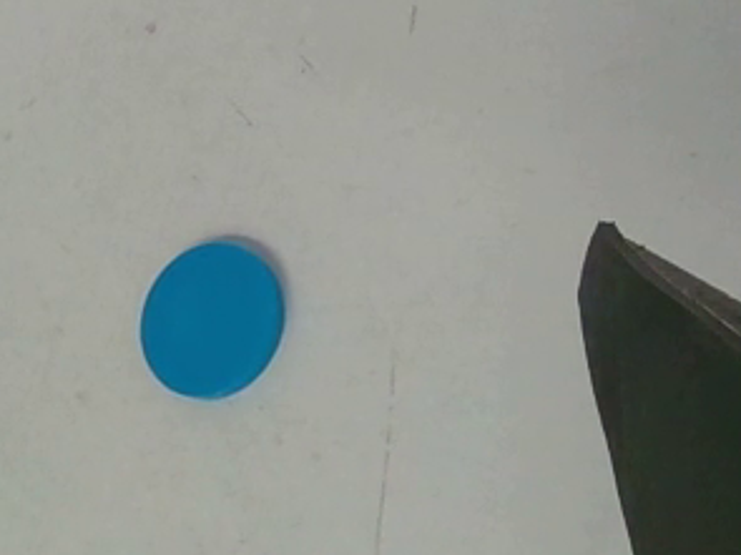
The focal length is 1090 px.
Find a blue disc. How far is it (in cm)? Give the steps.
Pixel: (212, 305)
Endpoints: (212, 244), (212, 398)
Size in the image = 398 - 244 = 154 px
Actual size ~ 4.9 cm
Depth = focal length * actual size / size in the image = 1090 * 4.9 / 154 = 34.7 cm
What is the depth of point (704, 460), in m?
0.108
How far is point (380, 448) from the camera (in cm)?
30.9
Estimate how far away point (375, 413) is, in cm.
31.3
